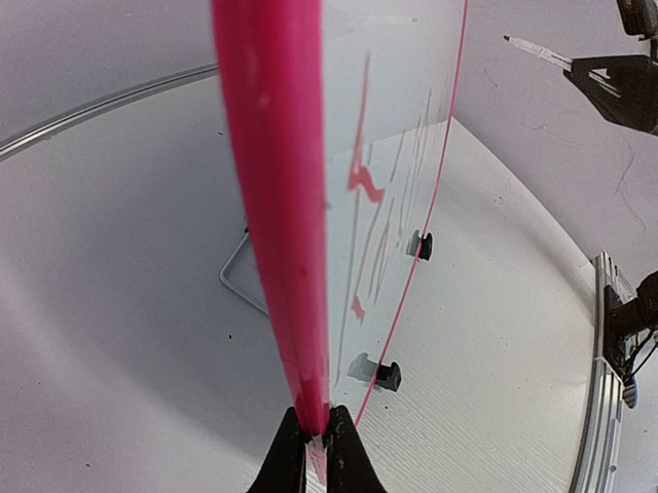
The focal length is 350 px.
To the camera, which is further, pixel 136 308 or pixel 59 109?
pixel 59 109

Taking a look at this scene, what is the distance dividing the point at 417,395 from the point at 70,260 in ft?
1.047

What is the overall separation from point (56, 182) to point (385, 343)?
1.124ft

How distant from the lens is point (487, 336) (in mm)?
359

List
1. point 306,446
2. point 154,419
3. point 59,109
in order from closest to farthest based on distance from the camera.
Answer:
point 306,446 < point 154,419 < point 59,109

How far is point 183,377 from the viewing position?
0.739 ft

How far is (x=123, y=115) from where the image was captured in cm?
33.5

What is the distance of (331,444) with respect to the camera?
0.077 meters

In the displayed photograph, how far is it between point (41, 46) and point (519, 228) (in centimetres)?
69.5

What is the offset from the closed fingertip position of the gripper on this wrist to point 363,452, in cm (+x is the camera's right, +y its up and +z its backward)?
(0.9, 0.4, 2.5)

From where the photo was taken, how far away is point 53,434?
16.2 cm

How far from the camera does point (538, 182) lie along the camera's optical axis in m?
0.626

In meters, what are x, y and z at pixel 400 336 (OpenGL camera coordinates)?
(0.075, -0.090, -0.315)

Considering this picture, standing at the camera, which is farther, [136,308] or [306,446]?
[136,308]

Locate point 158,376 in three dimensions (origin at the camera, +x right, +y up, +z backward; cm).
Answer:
(-11.5, -9.7, -21.8)

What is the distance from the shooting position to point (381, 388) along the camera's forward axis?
278 millimetres

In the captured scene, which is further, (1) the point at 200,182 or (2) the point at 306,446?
(1) the point at 200,182

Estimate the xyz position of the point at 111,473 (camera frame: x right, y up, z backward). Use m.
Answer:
(-0.137, -0.154, -0.166)

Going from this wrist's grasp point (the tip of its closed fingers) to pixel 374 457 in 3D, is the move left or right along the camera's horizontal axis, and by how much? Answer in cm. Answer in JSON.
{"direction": "right", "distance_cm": 4.3}

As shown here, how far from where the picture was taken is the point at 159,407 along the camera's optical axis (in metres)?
0.206

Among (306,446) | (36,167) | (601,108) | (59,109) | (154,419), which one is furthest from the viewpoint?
(59,109)

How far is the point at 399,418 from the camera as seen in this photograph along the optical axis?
26.8 centimetres

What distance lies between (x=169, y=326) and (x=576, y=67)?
388mm

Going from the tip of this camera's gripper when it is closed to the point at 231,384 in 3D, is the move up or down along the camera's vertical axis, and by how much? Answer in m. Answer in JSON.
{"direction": "down", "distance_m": 0.054}

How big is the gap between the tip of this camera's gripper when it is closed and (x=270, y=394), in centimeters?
16.7

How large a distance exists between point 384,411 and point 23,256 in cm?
32.8

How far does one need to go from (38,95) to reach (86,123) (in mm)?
68
